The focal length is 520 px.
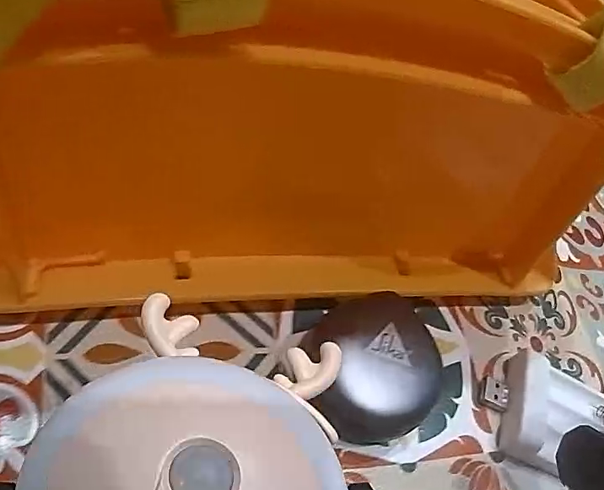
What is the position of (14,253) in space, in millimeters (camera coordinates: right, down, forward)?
(-99, 0, 161)

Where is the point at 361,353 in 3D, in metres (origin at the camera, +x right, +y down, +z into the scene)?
(0.022, 0.038, 0.181)

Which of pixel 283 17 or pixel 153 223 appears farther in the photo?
pixel 153 223

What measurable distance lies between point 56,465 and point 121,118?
9.0cm

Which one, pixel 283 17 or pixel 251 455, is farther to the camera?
pixel 283 17

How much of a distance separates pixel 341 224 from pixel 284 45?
0.092 m

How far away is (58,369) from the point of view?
173mm

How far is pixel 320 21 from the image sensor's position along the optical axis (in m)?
0.118

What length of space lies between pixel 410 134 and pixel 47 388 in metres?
0.153

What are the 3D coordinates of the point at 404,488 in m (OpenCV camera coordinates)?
(0.043, 0.089, 0.180)

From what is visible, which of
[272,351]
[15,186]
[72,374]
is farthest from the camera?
[272,351]

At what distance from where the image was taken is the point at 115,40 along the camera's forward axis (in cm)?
10.7

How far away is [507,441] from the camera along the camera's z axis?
19.9 cm

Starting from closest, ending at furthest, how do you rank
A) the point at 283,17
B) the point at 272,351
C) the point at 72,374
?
the point at 283,17 → the point at 72,374 → the point at 272,351

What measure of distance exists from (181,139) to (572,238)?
275mm

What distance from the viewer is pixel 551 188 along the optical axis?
200mm

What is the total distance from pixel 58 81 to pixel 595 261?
12.77 inches

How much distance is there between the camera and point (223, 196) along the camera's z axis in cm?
17.4

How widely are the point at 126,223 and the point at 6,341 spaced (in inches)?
2.66

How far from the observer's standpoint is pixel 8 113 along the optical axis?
115mm

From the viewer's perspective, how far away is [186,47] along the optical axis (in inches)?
4.42

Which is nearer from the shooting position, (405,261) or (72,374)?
(72,374)

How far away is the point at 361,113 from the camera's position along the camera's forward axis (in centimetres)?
14.8
